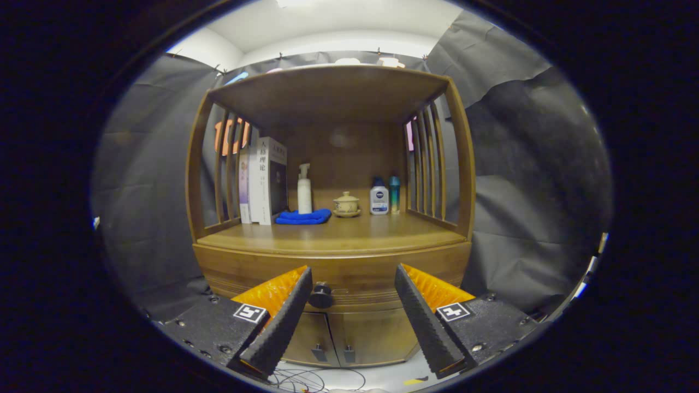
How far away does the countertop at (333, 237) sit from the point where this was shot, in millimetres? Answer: 347
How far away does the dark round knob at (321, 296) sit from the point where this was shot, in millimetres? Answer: 233
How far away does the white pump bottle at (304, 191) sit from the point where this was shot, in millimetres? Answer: 562
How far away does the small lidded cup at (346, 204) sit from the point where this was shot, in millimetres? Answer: 540
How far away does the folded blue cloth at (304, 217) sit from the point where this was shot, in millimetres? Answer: 466
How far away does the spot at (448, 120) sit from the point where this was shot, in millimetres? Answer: 885
